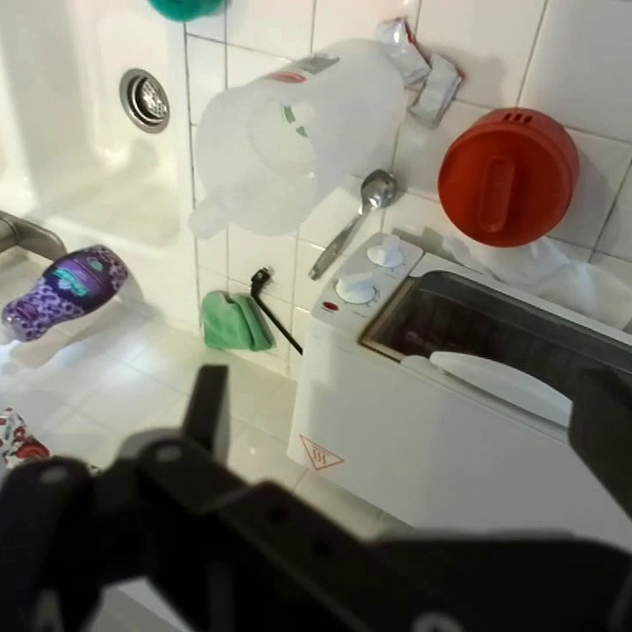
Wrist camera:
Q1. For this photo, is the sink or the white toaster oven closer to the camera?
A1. The white toaster oven is the nearer one.

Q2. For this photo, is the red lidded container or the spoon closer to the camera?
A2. The red lidded container is the nearer one.

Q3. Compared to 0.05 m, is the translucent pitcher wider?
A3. yes

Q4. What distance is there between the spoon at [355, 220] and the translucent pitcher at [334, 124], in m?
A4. Straight line: 0.238 m.

